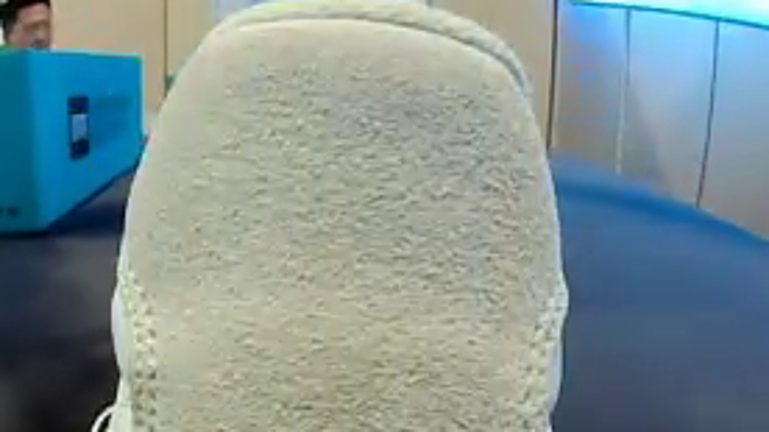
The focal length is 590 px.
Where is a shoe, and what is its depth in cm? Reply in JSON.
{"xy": [338, 305], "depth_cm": 7.6}
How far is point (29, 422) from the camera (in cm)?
19.1
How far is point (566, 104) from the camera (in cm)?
211.1
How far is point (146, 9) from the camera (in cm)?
222.2
